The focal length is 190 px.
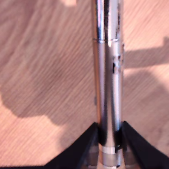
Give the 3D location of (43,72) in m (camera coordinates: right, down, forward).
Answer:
(-0.032, -0.010, 0.156)

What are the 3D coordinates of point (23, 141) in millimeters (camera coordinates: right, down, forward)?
(-54, 51, 178)

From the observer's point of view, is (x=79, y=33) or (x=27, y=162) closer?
(x=79, y=33)

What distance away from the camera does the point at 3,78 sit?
157 mm

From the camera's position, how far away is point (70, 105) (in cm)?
16.7

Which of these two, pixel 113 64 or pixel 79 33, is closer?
pixel 113 64

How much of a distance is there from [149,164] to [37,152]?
13.0 cm

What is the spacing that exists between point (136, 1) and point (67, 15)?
0.052 m

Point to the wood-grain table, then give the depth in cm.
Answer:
(28, 45), 14.8 cm

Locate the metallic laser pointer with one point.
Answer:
(108, 66)

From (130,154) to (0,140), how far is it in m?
0.125

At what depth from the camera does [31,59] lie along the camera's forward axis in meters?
0.152

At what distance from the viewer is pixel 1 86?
0.159 m

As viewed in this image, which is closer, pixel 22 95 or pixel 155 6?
pixel 155 6

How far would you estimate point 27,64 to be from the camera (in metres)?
0.153

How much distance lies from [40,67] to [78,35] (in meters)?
0.039

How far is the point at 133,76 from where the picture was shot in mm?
160

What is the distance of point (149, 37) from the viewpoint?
0.487 ft

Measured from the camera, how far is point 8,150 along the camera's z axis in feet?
0.590
